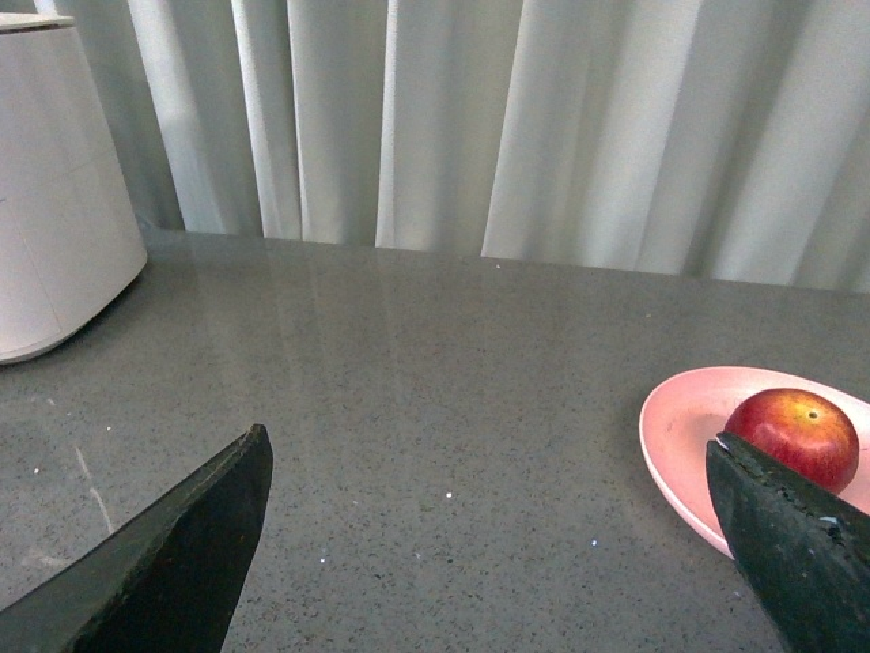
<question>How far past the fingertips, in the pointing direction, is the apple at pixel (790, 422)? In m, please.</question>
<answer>0.21 meters.</answer>
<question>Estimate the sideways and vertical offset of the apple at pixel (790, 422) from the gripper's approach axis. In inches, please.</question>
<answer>9 inches to the right and 6 inches down.</answer>
